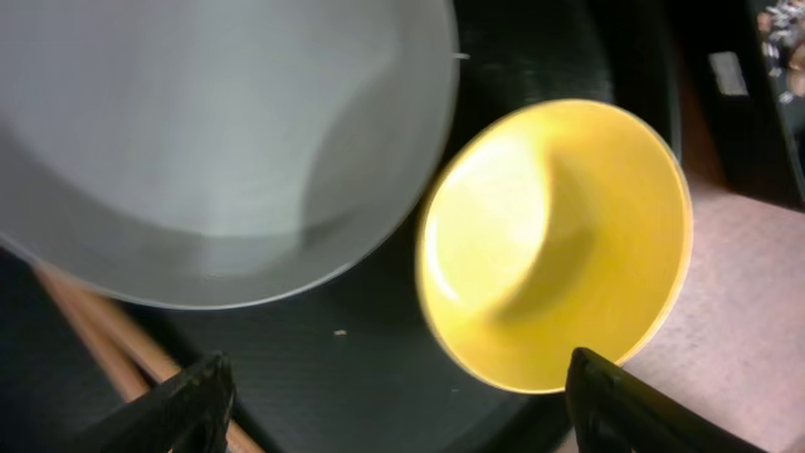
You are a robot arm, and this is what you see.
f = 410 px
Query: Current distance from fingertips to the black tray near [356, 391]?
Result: 119 mm
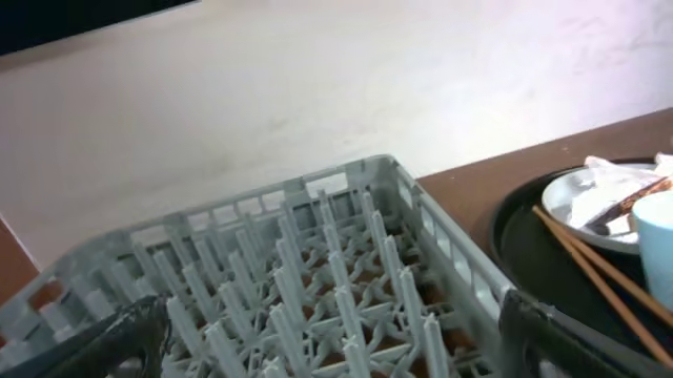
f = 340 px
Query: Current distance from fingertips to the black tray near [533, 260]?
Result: 349 mm
